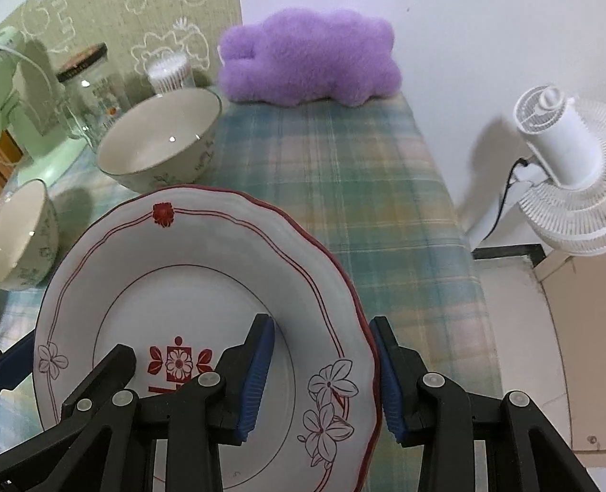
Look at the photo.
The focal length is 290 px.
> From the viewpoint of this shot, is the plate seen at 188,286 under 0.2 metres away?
yes
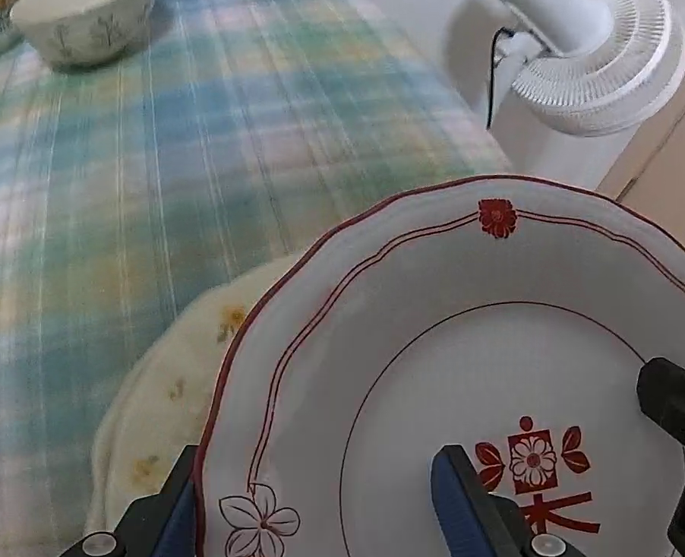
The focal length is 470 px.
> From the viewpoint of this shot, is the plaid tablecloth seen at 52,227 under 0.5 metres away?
yes
